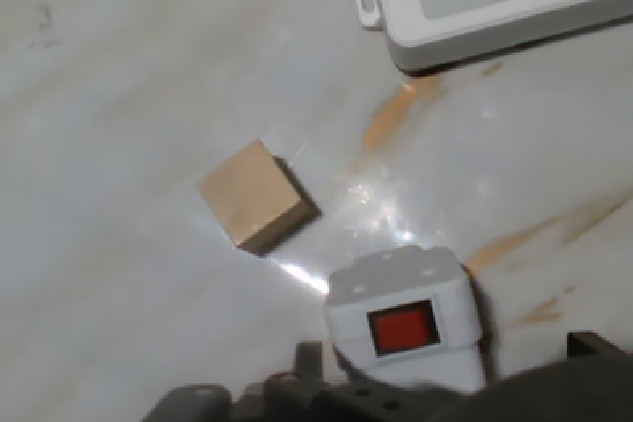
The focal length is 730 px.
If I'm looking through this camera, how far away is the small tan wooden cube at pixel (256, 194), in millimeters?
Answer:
Close to 267 millimeters.
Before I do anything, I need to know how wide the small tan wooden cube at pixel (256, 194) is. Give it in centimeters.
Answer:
Close to 3.2 centimeters.
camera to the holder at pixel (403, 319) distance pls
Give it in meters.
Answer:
Estimated at 0.207 meters.
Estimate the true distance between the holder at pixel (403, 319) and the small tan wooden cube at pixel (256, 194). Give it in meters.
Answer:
About 0.084 meters, straight-line.
